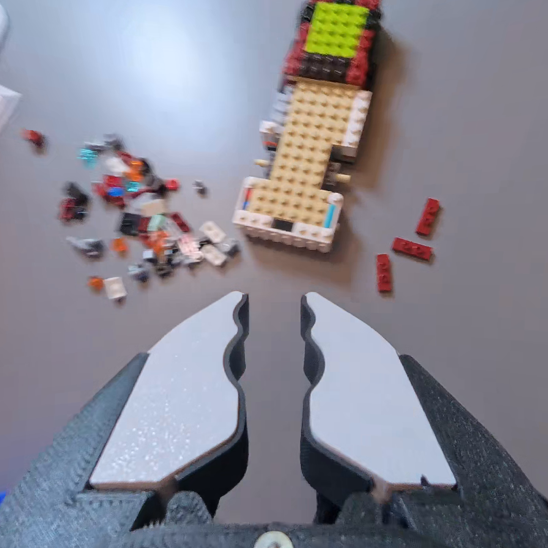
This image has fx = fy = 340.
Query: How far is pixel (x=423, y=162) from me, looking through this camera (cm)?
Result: about 24.4 centimetres
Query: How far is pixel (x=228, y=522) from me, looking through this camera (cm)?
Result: about 19.7 centimetres
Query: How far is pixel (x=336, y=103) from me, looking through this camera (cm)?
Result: about 24.0 centimetres
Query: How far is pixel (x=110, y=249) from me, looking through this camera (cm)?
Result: about 26.1 centimetres
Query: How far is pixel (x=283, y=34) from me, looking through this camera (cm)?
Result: about 28.7 centimetres
